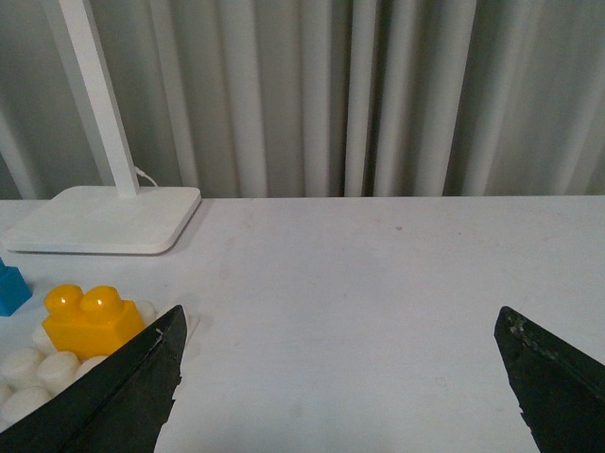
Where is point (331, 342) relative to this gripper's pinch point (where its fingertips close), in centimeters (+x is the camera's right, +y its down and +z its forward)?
(1.7, 7.3, 22.4)

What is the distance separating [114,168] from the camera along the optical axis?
0.509 meters

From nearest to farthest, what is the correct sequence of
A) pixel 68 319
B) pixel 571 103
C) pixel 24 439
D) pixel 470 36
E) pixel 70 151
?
pixel 24 439, pixel 68 319, pixel 470 36, pixel 571 103, pixel 70 151

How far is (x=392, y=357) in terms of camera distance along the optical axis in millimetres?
310

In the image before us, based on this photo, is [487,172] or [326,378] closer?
[326,378]

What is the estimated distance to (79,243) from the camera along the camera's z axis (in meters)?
0.434

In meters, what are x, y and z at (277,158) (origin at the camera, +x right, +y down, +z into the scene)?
(-0.041, -0.118, 0.608)

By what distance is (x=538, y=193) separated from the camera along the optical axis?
2.008 ft

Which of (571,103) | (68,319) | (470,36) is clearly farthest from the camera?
(571,103)

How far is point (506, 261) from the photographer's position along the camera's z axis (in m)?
0.421

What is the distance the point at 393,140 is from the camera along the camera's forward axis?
54.6cm

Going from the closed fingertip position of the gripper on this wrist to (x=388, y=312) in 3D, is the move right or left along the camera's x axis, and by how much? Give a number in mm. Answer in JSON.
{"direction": "right", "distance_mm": 72}

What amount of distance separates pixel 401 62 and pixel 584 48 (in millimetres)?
249

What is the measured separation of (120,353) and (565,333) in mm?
373

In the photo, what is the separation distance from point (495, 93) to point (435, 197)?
160 mm

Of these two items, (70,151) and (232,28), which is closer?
(232,28)

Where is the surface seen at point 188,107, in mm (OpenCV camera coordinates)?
(-169, -183, 554)

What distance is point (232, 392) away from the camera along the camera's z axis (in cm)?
28.3

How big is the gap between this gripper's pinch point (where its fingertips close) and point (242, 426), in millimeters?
202

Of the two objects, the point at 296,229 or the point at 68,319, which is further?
the point at 296,229

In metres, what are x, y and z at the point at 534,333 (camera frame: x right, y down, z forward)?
(0.053, 0.024, 0.086)

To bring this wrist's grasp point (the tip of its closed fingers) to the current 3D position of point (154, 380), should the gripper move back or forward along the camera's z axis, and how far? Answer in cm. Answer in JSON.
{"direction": "back", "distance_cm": 1.9}

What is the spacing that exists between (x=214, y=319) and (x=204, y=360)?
4.6 cm

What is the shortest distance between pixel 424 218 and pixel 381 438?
319 mm

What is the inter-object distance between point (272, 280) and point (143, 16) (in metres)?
0.399

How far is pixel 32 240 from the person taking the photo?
442mm

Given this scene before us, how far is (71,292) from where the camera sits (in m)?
0.269
